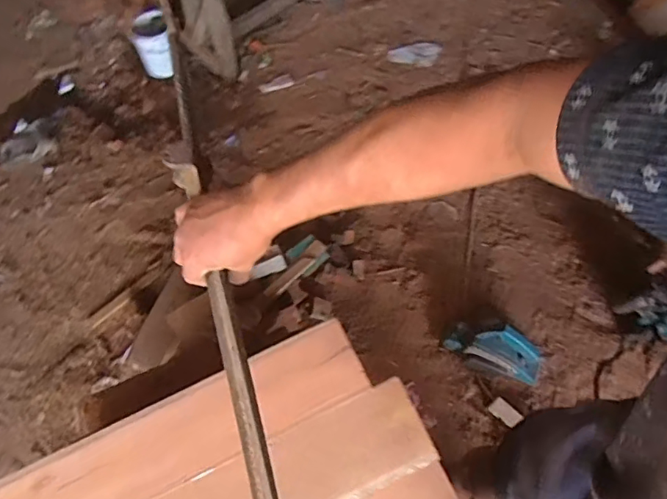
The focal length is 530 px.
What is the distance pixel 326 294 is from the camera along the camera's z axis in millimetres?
1643

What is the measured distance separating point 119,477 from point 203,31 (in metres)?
1.895

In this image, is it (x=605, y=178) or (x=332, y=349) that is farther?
(x=332, y=349)

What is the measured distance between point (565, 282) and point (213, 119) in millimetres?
1478

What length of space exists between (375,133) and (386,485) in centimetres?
43.8

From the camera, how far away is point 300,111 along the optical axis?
7.174 feet

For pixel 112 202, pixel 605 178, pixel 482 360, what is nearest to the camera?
pixel 605 178

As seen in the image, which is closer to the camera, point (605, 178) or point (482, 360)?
point (605, 178)

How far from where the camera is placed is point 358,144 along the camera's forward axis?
1.410ft

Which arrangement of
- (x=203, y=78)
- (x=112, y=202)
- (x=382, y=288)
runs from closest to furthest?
1. (x=382, y=288)
2. (x=112, y=202)
3. (x=203, y=78)

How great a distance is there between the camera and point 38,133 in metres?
2.269

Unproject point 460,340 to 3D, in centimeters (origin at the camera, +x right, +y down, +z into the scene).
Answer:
(35.9, 25.8, 148.4)

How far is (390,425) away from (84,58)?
8.302ft

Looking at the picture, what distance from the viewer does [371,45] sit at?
2.341m

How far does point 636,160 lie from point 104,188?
2.100 m

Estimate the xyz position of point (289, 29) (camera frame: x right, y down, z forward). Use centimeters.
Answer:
(-20.3, -100.6, 240.7)

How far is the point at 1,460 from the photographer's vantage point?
161.2 centimetres

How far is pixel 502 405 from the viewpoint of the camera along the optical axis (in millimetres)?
1407

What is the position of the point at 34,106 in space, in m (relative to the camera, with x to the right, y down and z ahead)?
(-1.302, -0.626, 2.295)

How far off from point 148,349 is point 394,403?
3.733 ft

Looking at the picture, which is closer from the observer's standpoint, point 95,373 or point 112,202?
point 95,373

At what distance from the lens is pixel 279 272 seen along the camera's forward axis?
1.642m

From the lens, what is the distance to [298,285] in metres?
1.635
